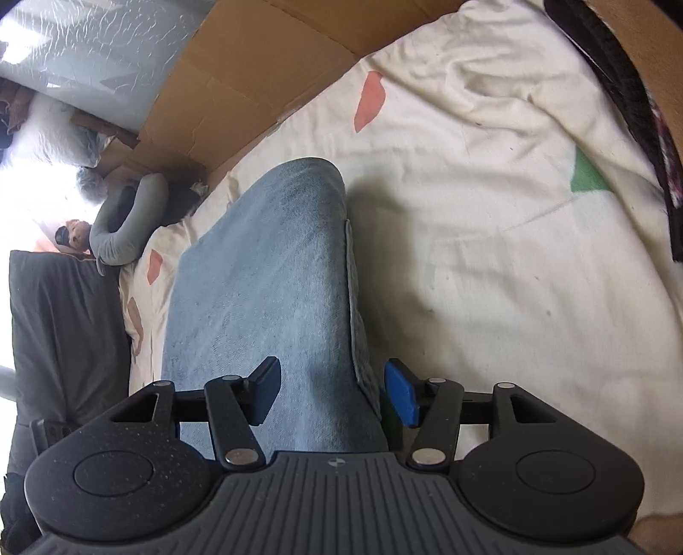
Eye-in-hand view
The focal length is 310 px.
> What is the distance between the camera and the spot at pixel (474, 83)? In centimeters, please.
19 centimeters
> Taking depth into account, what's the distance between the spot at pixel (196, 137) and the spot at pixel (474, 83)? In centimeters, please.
60 centimeters
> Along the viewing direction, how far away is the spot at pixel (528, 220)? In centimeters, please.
15 centimeters
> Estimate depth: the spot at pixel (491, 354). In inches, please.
6 inches
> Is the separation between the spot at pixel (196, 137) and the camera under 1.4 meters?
yep
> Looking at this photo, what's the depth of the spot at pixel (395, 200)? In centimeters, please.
23 centimeters
